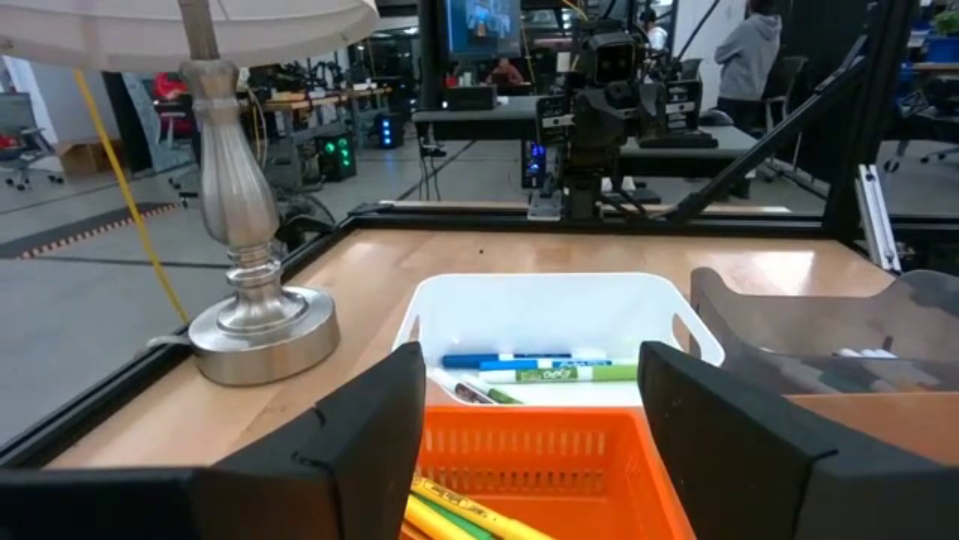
Question: What's the along-axis gap between the gripper tips and the white tray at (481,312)? Round it.
Answer: 0.27 m

Question: Are my fingertips within 0.14 m of the yellow marker at (421,516)?
Answer: no

Question: Please say if the white tray is on the left or right of the tool.
Answer: left

